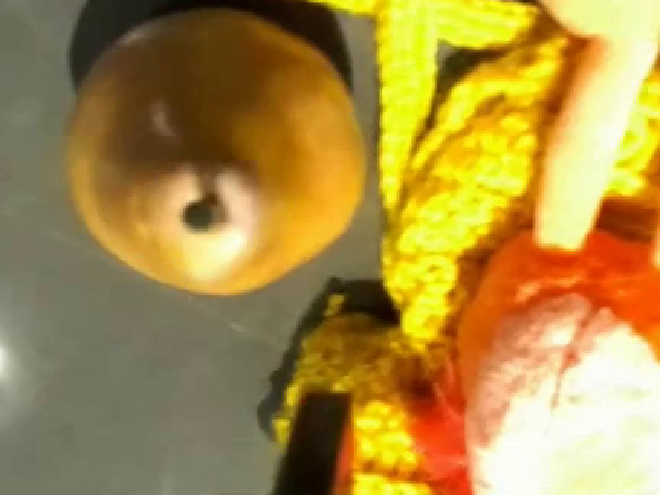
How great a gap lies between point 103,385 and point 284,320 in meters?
0.064

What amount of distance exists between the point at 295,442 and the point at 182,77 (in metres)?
0.124

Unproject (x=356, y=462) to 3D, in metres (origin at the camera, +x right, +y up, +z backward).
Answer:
(0.007, -0.058, -0.302)

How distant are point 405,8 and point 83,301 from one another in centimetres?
13.9

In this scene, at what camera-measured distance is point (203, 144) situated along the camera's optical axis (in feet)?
0.772

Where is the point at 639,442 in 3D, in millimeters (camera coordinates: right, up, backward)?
(69, -43, -241)

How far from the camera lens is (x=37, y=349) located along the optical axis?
356 millimetres

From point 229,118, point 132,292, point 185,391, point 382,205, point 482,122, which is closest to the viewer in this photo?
point 229,118

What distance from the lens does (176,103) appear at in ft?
0.783

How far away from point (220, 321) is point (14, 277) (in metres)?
0.061

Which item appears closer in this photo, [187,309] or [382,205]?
[382,205]

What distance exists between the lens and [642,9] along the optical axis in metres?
0.250

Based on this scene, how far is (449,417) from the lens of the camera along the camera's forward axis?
0.286m

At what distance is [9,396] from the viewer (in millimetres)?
368

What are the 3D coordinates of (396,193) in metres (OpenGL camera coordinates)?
(0.018, 0.014, -0.300)

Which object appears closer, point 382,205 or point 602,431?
point 602,431

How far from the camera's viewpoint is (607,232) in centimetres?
27.6

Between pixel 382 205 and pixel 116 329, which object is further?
pixel 116 329

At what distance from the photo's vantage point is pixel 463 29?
27.8 cm

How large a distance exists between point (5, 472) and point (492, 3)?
0.758 feet

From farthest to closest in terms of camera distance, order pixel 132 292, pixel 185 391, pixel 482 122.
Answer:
1. pixel 185 391
2. pixel 132 292
3. pixel 482 122

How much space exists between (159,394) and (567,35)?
7.04 inches

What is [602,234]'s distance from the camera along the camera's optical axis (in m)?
0.265
